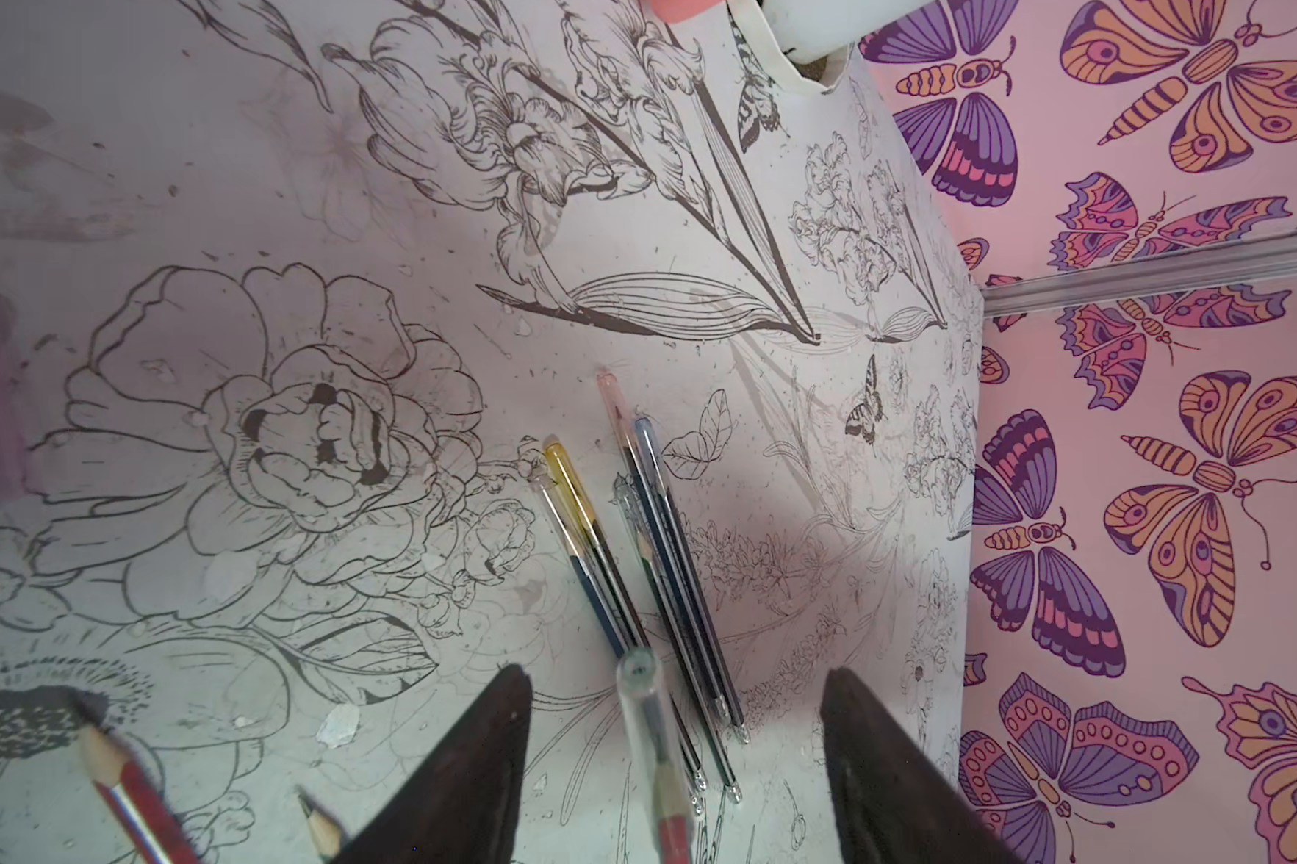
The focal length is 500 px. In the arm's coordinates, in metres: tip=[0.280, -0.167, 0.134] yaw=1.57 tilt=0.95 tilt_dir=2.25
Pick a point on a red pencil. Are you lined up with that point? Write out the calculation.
Red pencil: pixel (129, 795)
Going straight down, the gripper lands at: (429, 582)
Offset right in the image ≈ -0.071 m
Offset up in the image ≈ -0.036 m
Image right, in the arm's axes = (cos(yaw), sin(yaw)) = (cos(1.57), sin(1.57)) = (0.001, 1.000)
Image up, in the arm's axes = (-sin(yaw), cos(yaw)) = (-1.000, 0.001)
Move = offset right × image right + offset up × image up = -0.071 × (0.001, 1.000) + (-0.036) × (-1.000, 0.001) = (0.036, -0.071) m
New position = tip + move = (0.280, -0.167) + (0.036, -0.071) = (0.316, -0.238) m
Distance to move = √(0.036² + (-0.071)²) = 0.080 m
Lined up (within 0.02 m)? 0.080 ≥ 0.02, so no
